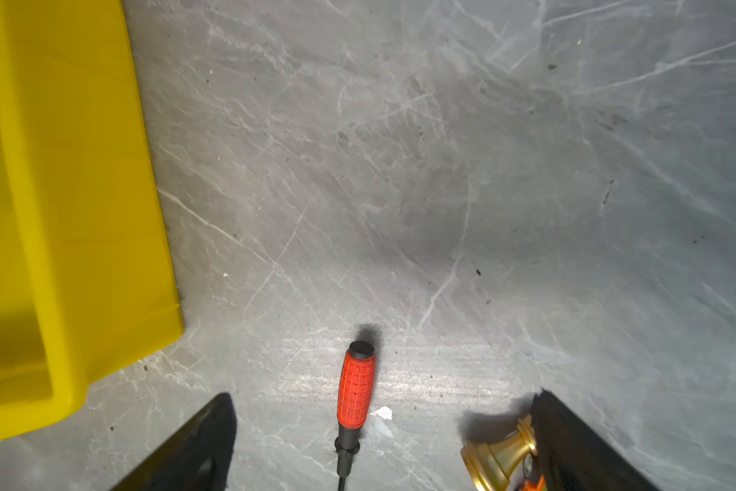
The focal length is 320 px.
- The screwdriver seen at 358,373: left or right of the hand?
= left
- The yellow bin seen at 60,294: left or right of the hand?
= left
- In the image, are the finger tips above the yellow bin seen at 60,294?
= no
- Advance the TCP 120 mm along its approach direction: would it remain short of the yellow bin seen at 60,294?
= no
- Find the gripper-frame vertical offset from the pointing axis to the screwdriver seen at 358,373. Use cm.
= down: 5.6
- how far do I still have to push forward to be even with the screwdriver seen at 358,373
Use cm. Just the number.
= 6.0
